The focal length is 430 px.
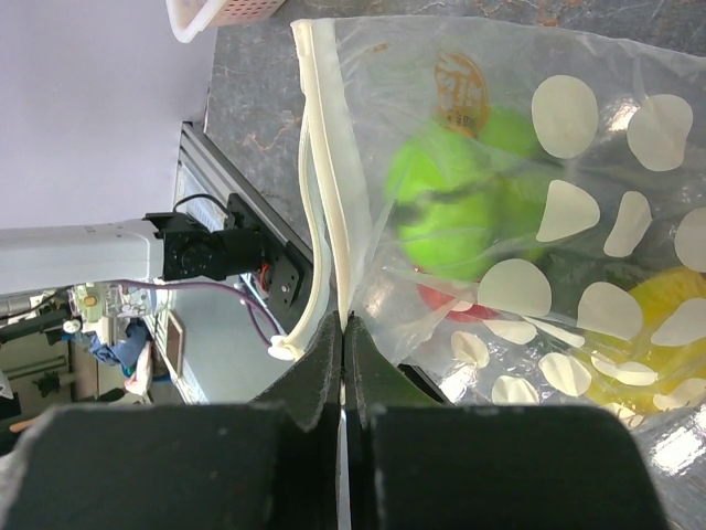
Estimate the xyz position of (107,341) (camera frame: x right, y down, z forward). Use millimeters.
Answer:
(-792, 246, 1392)

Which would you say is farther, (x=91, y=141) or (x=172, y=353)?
(x=172, y=353)

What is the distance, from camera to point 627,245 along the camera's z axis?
0.259 metres

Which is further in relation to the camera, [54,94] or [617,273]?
[54,94]

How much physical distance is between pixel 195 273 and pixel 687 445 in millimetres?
471

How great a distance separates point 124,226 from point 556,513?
1.691 ft

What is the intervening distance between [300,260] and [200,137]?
1.100ft

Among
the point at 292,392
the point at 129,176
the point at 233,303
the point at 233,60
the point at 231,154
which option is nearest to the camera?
the point at 292,392

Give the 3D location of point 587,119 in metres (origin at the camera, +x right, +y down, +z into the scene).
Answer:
(0.150, -0.093, 0.271)

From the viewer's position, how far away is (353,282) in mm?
153

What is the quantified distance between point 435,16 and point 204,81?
0.517 metres

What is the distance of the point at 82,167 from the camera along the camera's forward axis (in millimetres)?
701

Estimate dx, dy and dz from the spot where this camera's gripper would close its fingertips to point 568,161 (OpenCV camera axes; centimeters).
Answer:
(14.4, -8.9, 13.1)

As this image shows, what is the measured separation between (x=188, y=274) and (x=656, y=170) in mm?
453

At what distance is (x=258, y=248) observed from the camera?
22.43 inches

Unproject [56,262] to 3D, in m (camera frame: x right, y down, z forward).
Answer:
(-0.286, -0.004, 0.415)

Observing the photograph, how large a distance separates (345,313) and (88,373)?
4928 mm

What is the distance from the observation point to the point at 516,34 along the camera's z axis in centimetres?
29.8

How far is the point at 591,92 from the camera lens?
27.0cm

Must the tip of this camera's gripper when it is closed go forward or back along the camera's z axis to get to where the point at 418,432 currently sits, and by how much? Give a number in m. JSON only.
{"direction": "back", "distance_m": 0.116}

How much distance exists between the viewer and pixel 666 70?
23.9cm

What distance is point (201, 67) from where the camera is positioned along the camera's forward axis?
2.362 feet

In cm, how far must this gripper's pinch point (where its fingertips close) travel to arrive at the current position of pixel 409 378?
30.1

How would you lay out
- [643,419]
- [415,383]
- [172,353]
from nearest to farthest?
[643,419] < [415,383] < [172,353]

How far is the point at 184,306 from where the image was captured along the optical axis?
0.890 metres

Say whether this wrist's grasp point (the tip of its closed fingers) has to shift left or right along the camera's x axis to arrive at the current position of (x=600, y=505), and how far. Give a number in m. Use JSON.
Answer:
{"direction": "right", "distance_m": 0.019}

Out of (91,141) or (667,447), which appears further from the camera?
(91,141)
